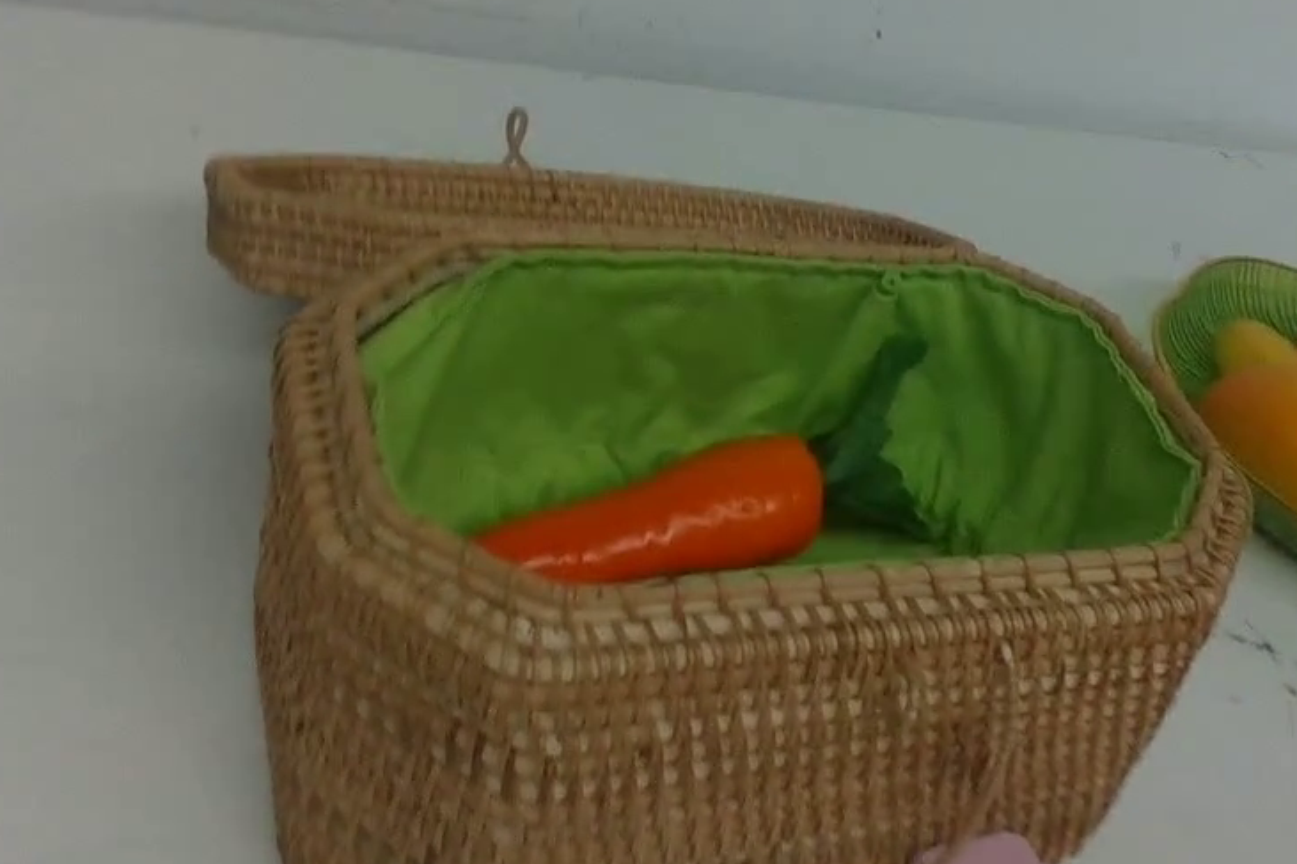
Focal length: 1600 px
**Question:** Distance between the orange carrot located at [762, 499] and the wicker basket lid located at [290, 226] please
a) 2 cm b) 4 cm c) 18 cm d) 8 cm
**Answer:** c

